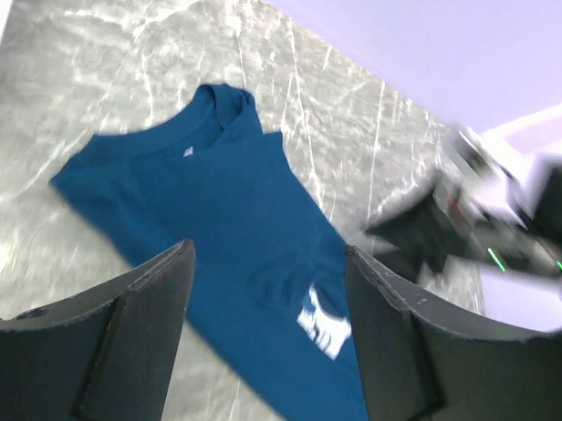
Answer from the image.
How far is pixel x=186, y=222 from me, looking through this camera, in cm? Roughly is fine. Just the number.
36

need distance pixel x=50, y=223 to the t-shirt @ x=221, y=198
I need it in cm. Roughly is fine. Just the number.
16

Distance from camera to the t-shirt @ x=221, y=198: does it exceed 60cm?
nope

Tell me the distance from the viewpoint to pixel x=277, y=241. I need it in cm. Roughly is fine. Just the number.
43

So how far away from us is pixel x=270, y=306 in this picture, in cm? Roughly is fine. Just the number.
40

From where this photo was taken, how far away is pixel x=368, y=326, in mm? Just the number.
109

